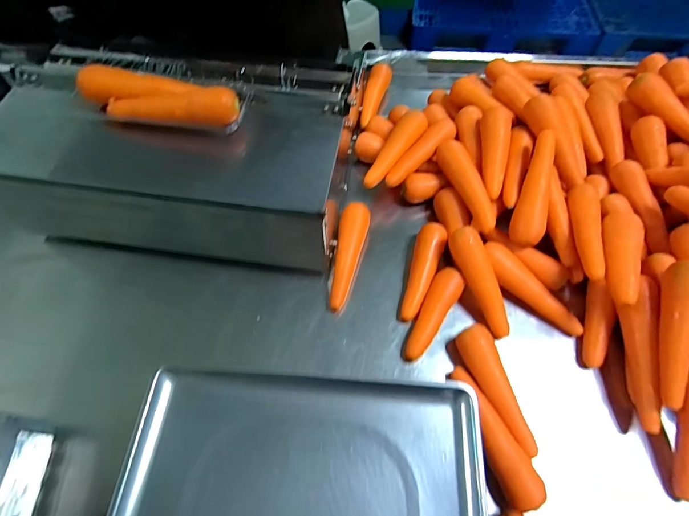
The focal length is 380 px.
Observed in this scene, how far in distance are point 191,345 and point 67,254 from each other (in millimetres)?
301

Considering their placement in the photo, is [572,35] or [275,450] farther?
[572,35]

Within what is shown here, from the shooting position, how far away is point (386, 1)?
7.789 ft

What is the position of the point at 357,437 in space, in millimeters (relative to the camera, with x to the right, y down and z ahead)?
(13, 180, 381)

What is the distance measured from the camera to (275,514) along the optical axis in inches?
13.86

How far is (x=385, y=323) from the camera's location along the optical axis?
554mm

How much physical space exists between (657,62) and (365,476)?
2.862 feet

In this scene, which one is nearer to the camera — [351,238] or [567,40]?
[351,238]

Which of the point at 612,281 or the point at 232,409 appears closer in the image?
the point at 232,409

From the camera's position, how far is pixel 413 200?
64.7 centimetres

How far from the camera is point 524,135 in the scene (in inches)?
24.34

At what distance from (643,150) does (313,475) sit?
70.8cm

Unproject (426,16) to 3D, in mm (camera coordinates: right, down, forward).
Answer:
(450, -1328, 2092)

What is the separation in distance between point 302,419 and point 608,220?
0.509 metres

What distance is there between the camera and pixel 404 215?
26.73 inches

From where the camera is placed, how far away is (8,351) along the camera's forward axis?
552mm

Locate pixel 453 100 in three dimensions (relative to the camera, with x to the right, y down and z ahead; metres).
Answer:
(0.206, -0.299, 0.720)

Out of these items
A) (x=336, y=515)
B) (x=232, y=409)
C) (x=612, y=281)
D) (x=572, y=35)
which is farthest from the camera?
(x=572, y=35)

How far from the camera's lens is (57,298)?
60.5cm

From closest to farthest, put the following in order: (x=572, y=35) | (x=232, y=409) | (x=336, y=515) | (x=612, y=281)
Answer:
(x=336, y=515), (x=232, y=409), (x=612, y=281), (x=572, y=35)

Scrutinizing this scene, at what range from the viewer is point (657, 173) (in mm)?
579

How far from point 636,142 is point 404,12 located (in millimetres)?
1927

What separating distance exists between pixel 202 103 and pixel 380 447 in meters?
0.454
